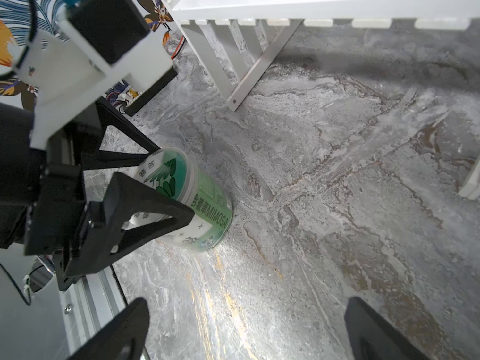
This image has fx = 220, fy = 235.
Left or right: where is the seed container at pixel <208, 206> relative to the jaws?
Left
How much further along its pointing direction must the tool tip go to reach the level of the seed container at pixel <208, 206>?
12.6 cm
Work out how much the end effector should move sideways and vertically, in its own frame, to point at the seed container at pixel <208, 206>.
Left 4.4 cm / down 2.6 cm
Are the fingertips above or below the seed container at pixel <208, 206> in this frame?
Below
